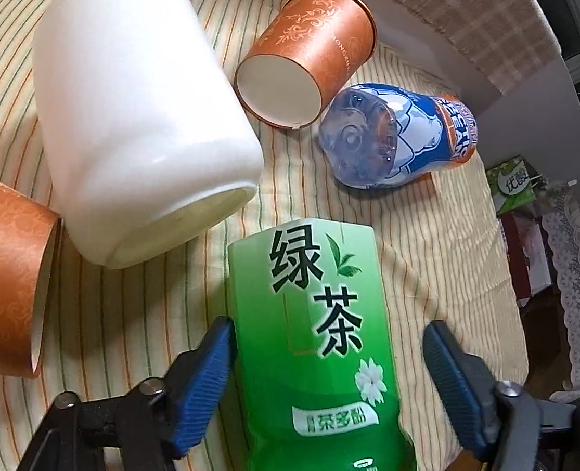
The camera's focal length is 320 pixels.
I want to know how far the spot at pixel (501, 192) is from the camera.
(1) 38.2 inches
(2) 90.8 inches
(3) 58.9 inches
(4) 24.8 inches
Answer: 4
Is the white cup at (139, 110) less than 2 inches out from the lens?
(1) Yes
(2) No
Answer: 2
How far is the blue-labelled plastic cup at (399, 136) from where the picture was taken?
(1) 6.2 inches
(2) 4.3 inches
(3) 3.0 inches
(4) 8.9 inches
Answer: 1
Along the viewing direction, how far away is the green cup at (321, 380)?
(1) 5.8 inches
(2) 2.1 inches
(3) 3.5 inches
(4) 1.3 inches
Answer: 3
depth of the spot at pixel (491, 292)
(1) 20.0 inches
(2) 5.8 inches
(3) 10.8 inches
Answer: 3
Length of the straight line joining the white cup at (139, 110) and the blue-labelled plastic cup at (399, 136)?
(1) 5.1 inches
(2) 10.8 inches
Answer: 1
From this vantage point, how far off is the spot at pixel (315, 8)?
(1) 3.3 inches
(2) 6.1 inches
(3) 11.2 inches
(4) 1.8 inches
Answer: 2
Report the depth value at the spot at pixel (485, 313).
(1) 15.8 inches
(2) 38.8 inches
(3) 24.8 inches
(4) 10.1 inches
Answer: 4
